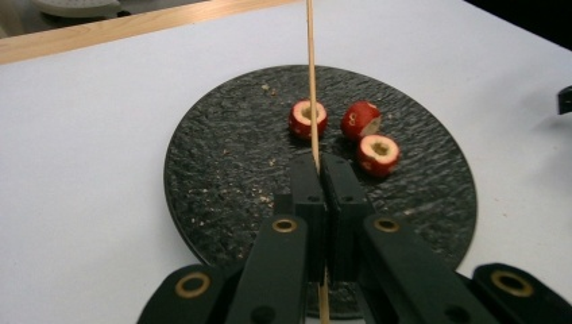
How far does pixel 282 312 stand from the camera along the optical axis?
0.047 m

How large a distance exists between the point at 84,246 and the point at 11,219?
2.03 inches

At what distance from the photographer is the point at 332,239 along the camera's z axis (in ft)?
0.264

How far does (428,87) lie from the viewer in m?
0.303

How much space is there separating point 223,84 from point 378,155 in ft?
0.443

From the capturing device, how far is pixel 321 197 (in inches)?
3.18

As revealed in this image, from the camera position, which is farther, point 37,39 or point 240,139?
point 37,39

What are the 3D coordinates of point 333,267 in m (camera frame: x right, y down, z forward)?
(0.013, 0.029, 0.079)

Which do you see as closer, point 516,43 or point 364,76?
point 364,76

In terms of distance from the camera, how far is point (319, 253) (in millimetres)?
80

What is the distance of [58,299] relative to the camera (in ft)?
0.504

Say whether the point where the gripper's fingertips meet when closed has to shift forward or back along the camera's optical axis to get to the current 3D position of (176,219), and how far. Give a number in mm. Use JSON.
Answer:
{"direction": "forward", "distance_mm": 48}

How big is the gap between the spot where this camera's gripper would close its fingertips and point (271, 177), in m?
0.091

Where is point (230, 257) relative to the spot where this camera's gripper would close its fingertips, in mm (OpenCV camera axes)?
(-39, 43, 42)

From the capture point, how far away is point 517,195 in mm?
223

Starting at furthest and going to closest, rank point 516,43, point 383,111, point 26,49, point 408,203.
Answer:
point 516,43
point 26,49
point 383,111
point 408,203

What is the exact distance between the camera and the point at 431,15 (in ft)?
1.351

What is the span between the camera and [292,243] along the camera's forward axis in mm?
65

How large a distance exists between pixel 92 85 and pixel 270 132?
0.563 feet

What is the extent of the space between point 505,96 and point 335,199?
31.9 centimetres

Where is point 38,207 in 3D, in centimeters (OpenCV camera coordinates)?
(-15.8, 2.9, 18.5)

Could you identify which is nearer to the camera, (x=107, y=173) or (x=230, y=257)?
(x=230, y=257)

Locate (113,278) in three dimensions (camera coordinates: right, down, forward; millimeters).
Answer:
(-96, 65, 162)

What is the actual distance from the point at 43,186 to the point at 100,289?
8.8 centimetres

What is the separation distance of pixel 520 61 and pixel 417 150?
24.9cm

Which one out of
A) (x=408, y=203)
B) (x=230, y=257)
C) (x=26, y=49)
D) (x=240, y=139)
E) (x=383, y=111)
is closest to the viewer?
(x=230, y=257)

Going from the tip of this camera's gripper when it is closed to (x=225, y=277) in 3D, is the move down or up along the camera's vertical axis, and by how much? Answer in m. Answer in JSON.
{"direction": "down", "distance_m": 0.016}
